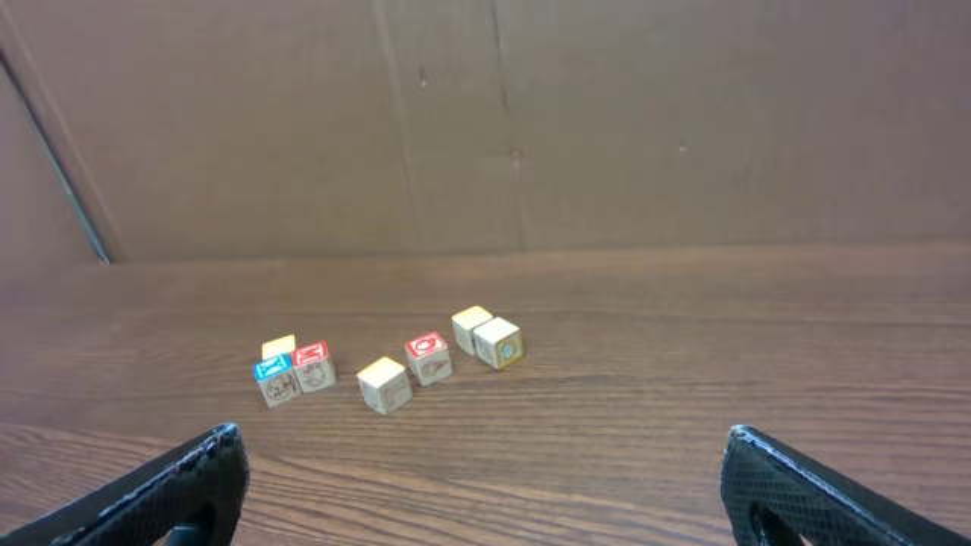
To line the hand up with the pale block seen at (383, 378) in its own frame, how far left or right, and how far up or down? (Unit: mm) The gripper should go 80mm to the left and 170mm down.
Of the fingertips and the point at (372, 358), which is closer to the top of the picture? The point at (372, 358) is nearer the top of the picture than the fingertips.
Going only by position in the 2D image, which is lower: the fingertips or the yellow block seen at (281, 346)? In the 2D image, the fingertips appear lower than the yellow block seen at (281, 346).
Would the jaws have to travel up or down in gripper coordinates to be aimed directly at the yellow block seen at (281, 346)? Move the gripper down.
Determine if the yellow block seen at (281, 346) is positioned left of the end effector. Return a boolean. true
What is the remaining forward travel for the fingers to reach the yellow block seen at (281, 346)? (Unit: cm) 32.0cm forward.
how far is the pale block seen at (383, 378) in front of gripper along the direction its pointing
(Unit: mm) Something like 250mm.
